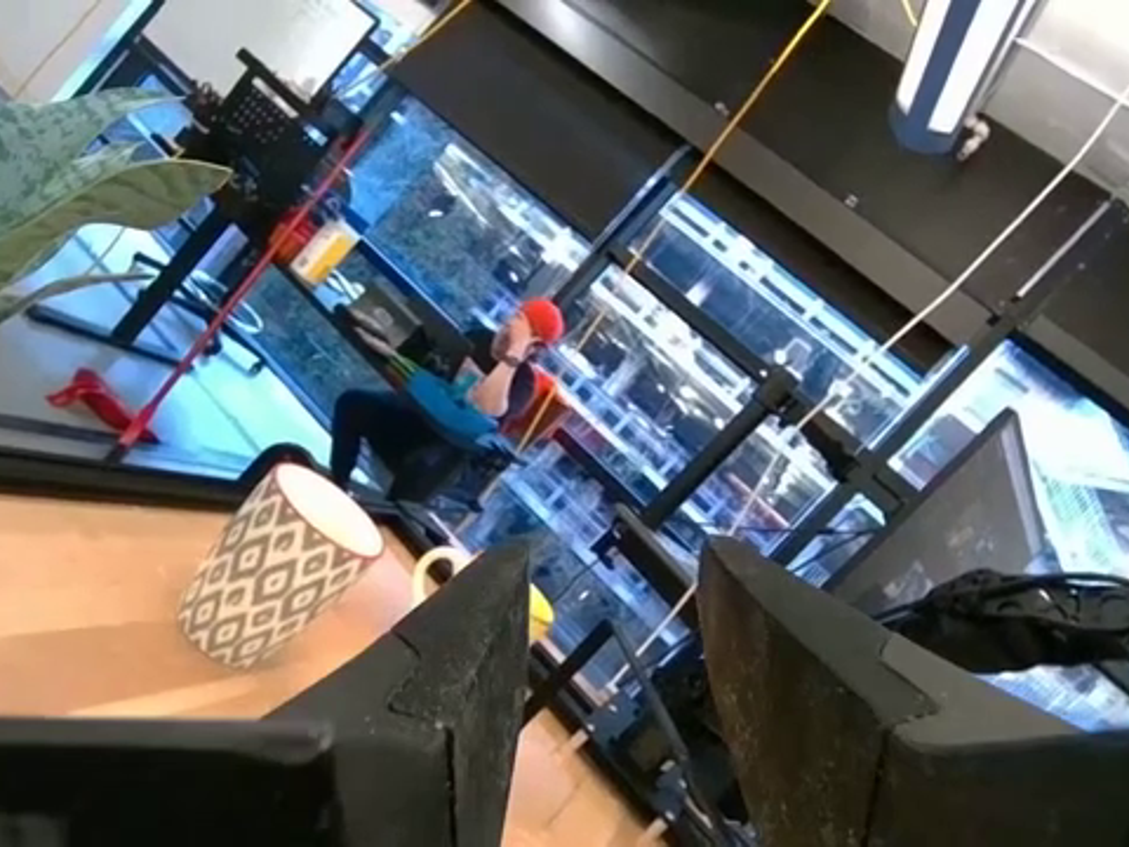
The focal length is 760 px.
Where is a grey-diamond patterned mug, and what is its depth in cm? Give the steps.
Pixel: (295, 551)
Endpoints: (195, 644), (345, 494)
Span in the image = √((345 − 195)² + (644 − 494)²) = 212 px
Real span ≈ 12.1 cm
Depth = focal length × real span ÷ span in the image = 760 × 12.1 ÷ 212 = 43.4 cm
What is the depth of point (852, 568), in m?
1.091
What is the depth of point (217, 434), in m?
2.554
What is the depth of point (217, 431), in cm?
257.2
